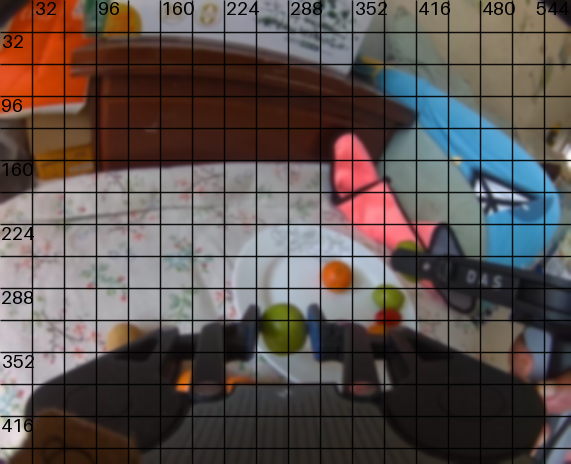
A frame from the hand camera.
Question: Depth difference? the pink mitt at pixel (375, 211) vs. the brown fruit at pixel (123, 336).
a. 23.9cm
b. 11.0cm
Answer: a. 23.9cm

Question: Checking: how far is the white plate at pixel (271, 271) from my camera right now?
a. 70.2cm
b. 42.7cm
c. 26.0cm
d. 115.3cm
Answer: c. 26.0cm

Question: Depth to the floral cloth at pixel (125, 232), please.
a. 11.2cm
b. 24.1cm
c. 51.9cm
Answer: b. 24.1cm

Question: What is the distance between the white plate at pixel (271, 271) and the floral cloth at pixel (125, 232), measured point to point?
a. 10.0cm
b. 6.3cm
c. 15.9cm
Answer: c. 15.9cm

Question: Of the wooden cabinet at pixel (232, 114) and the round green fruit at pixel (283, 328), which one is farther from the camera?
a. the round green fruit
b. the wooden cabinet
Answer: b. the wooden cabinet

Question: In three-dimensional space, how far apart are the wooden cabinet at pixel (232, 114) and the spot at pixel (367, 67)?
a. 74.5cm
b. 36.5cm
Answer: b. 36.5cm

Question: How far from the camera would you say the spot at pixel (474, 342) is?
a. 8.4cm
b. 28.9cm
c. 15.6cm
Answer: b. 28.9cm

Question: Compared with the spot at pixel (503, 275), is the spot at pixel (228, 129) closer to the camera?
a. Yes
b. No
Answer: b. No

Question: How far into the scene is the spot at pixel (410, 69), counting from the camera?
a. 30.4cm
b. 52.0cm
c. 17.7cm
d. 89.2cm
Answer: b. 52.0cm

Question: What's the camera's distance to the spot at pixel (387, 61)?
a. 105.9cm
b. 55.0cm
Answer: b. 55.0cm

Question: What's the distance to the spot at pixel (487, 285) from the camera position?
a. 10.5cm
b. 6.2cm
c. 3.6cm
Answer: a. 10.5cm

